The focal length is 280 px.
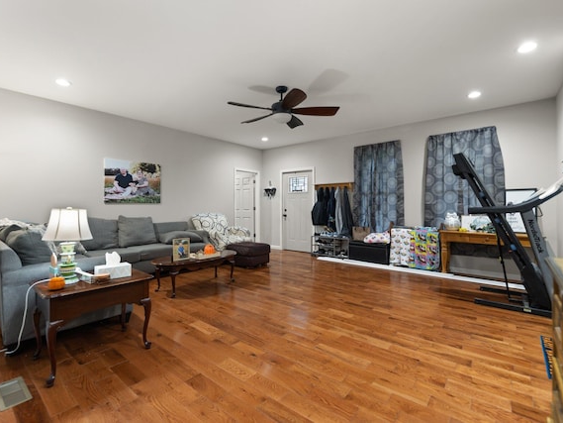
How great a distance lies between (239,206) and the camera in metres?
7.44

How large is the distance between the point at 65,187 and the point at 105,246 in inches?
42.7

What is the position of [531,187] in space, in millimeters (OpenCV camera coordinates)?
(3765, -357, 4438)

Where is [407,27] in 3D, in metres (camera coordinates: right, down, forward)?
(1.11, -1.63, 2.56)

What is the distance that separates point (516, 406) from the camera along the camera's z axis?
168cm

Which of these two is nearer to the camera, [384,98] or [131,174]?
[384,98]

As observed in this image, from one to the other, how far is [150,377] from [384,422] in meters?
1.46

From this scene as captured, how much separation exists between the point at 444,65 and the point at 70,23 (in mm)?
3752

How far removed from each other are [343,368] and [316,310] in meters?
1.08

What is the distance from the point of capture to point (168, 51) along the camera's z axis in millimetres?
2866

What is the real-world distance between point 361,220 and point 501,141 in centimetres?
262

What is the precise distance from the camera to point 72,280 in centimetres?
205

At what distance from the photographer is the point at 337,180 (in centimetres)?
649

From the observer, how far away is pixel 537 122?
4377 mm

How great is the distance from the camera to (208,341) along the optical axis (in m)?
2.38

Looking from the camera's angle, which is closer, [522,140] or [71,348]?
[71,348]

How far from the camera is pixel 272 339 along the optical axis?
243cm

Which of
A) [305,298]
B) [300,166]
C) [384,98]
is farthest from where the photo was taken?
[300,166]

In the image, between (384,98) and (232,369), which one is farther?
(384,98)

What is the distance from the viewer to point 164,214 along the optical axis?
18.1ft

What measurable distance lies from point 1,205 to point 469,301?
6.12 metres

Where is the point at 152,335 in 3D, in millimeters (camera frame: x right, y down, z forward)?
(-1138, 1091, 2463)

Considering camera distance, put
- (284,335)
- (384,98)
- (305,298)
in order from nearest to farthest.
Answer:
(284,335)
(305,298)
(384,98)
